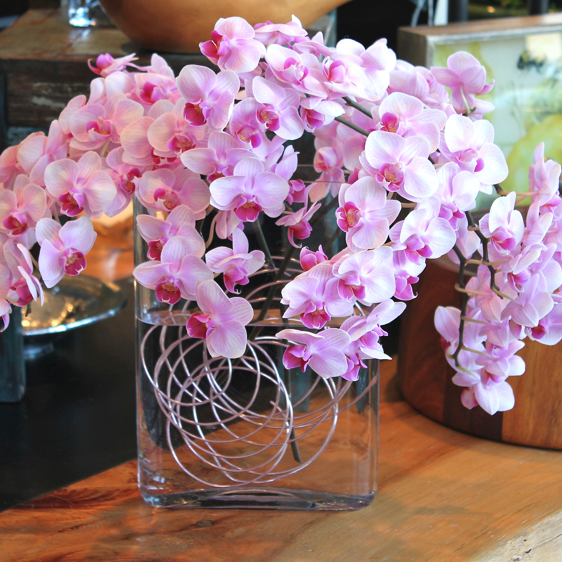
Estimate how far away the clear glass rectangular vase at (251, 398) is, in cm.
178.3
